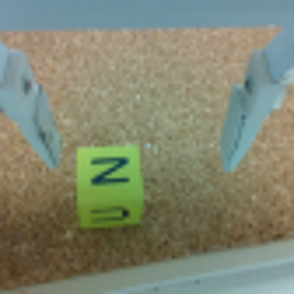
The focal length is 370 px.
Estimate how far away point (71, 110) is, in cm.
26.5
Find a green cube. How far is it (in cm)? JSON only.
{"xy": [110, 187], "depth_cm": 19.6}
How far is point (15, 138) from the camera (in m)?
0.248
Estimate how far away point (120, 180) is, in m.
0.197
